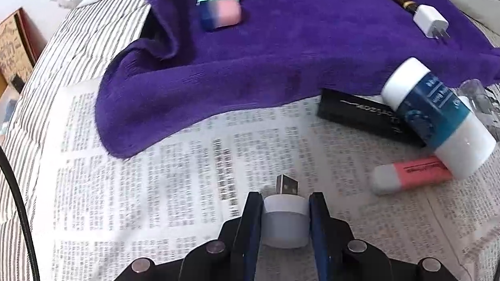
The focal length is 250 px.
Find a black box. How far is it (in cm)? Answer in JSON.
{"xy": [364, 115], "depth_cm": 15.3}
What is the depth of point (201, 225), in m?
0.119
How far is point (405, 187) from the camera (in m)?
0.128
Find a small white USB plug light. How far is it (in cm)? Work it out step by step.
Location: (284, 221)
Endpoints: (262, 211), (308, 212)
Size in the image = √((308 - 262)² + (212 - 211)²) = 46 px
Physical size ≈ 2.0 cm
Distance = focal length · physical size / size in the image = 250 · 2.0 / 46 = 10.9 cm
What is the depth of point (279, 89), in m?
0.149
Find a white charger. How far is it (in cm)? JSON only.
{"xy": [431, 20], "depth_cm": 20.5}
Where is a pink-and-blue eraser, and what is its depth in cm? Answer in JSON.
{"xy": [221, 15], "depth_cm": 18.3}
